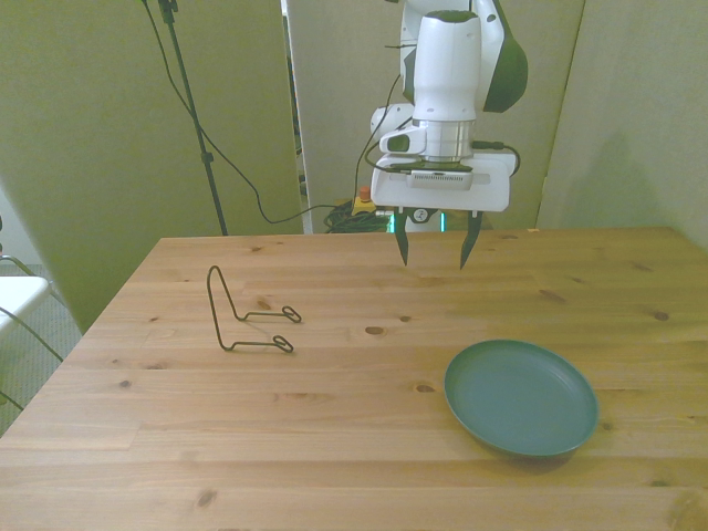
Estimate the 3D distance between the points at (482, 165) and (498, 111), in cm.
11.8
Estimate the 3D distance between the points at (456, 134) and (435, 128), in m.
0.03
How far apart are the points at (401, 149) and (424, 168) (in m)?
0.04
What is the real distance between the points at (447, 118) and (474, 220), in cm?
15.5
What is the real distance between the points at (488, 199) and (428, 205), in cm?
8.3
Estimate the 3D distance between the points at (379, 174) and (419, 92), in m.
0.12
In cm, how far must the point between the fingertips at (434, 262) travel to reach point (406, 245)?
5.5
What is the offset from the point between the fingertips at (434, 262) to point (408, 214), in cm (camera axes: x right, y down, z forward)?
-4.5, -7.3, -3.4
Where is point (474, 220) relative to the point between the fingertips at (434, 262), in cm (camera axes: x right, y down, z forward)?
4.9, -6.1, -5.1
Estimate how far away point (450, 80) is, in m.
0.54
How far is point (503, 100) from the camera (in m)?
0.62
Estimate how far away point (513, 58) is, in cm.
60.2
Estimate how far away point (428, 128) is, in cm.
56.8
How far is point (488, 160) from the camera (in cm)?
59.0
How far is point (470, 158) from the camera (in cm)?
59.4
